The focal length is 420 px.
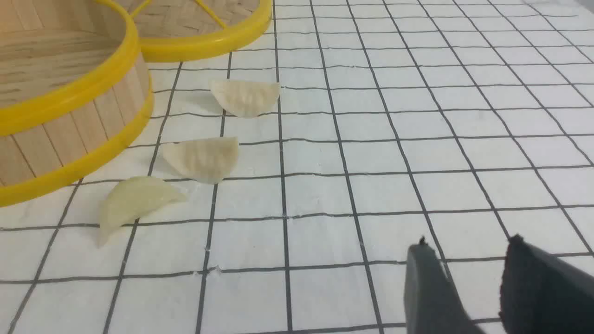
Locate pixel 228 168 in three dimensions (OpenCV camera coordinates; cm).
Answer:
(-5.5, -0.4, 29.9)

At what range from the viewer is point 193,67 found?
42.5 centimetres

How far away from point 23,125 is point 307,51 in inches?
11.10

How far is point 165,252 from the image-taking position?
261 mm

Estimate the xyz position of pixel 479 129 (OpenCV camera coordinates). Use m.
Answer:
(0.147, -0.039, 0.358)

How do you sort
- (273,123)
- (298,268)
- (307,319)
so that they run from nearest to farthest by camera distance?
1. (307,319)
2. (298,268)
3. (273,123)

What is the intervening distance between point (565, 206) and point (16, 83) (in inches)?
16.98

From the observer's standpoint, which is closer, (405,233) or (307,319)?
(307,319)

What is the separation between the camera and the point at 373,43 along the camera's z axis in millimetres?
474

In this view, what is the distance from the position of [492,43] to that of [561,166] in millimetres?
207

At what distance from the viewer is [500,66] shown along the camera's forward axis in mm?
439

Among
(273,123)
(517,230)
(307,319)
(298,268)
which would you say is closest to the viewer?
(307,319)

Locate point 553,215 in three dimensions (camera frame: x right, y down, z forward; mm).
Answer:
(169, 28, 288)

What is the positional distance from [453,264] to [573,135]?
0.19 m

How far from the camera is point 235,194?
0.30 m

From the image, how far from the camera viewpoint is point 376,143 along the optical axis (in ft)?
1.13

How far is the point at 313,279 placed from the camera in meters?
0.25

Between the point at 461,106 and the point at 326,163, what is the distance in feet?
0.49

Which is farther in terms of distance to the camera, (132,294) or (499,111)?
(499,111)

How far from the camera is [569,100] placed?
0.39 meters

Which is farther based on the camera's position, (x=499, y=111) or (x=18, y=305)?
(x=499, y=111)

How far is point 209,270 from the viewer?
0.25 meters

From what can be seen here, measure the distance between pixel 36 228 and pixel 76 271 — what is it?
0.163 ft
